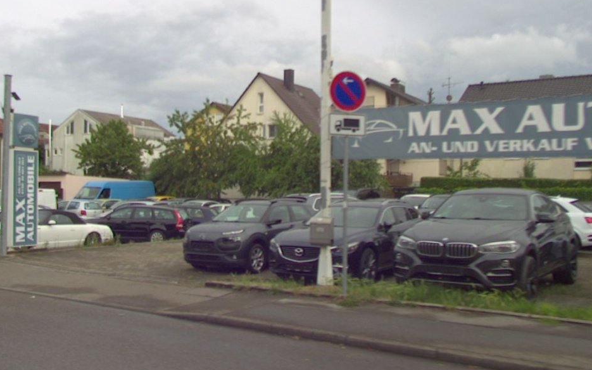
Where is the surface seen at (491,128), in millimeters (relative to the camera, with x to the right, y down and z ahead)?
(2697, -767, 9318)

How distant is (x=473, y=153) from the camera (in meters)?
9.42

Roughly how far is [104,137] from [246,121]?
16.4m

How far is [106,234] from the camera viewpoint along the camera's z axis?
19441 millimetres

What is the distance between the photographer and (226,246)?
12.6 m

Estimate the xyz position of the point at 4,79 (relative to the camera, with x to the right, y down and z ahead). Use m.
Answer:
(-7.25, -2.56, 14.89)

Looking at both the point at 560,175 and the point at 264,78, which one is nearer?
the point at 560,175

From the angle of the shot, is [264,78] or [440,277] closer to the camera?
[440,277]

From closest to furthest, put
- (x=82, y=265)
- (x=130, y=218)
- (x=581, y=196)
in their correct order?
(x=82, y=265) → (x=130, y=218) → (x=581, y=196)

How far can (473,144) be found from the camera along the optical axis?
9.41 metres

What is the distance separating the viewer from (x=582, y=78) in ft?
133

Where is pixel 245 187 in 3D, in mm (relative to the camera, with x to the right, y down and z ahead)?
(-2904, 117, 35768)

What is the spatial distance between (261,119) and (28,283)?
31983 mm

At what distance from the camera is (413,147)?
9797 millimetres

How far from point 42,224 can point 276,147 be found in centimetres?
2007

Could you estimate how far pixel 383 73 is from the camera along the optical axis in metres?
9.40

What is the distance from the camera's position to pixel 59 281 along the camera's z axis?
11.6m

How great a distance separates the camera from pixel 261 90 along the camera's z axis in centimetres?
4271

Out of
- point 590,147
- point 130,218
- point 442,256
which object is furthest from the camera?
point 130,218

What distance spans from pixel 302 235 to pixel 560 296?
13.9ft

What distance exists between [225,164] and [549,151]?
101 ft

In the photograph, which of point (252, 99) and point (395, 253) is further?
point (252, 99)

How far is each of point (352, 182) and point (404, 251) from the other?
860 inches
